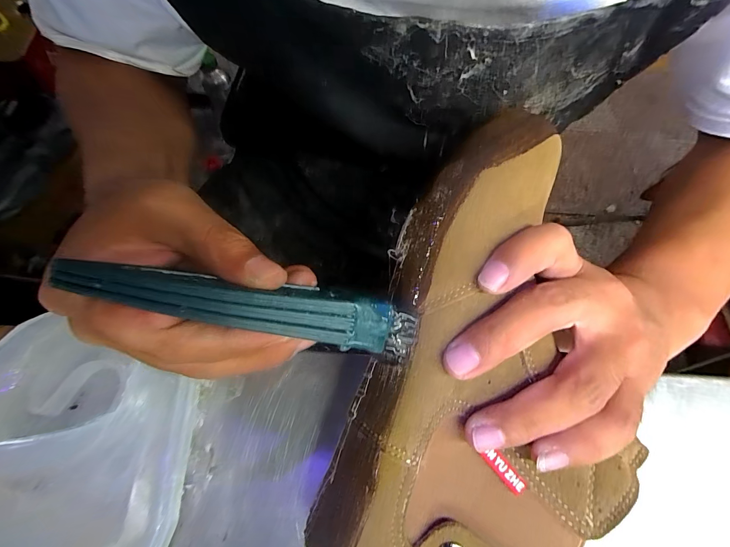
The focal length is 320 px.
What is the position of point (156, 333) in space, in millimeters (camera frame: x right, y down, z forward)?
(-78, 22, 119)

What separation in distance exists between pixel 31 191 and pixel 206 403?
1.959 feet

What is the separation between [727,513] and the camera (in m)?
0.220

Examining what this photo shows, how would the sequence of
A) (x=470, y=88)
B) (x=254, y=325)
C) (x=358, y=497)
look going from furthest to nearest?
(x=470, y=88) > (x=358, y=497) > (x=254, y=325)

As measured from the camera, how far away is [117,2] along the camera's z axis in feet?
0.718

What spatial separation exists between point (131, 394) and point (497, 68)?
0.255 meters

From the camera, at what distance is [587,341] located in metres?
0.154

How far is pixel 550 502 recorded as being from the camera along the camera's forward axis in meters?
0.139

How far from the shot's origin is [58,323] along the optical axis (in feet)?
0.626

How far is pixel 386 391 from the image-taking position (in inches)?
5.90

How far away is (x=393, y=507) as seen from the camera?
14.1 cm

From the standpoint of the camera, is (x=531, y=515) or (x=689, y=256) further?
(x=689, y=256)

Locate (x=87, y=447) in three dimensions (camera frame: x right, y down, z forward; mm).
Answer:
(-137, 86, 157)

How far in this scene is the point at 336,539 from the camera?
146 millimetres

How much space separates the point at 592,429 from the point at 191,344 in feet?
0.550

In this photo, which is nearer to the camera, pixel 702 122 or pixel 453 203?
pixel 453 203

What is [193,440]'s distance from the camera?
21.9 centimetres

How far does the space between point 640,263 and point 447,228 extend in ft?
0.533

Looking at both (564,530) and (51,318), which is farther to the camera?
(51,318)

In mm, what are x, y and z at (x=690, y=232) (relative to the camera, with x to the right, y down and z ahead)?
(220, -28, 215)

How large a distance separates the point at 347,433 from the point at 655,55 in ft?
0.847

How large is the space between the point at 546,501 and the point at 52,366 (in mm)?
279

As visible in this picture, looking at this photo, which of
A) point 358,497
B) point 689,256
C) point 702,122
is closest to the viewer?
point 358,497
